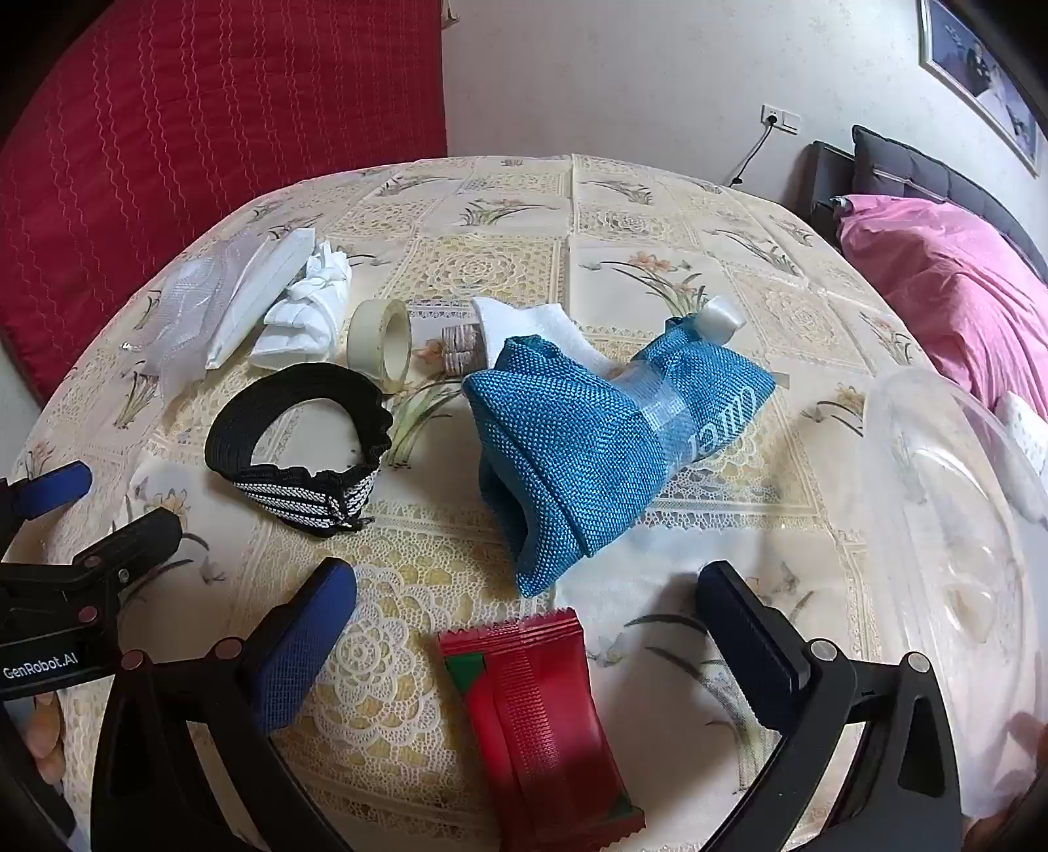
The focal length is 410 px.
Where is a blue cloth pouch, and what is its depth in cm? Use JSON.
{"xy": [576, 451], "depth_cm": 9.4}
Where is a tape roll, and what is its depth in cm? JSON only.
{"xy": [380, 326], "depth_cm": 12.8}
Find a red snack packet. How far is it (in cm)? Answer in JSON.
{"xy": [522, 676], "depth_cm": 8.5}
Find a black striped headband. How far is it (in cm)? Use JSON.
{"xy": [321, 504], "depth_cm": 10.4}
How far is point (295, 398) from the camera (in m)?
0.143
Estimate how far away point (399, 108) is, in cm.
95.0
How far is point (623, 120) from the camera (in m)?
1.179
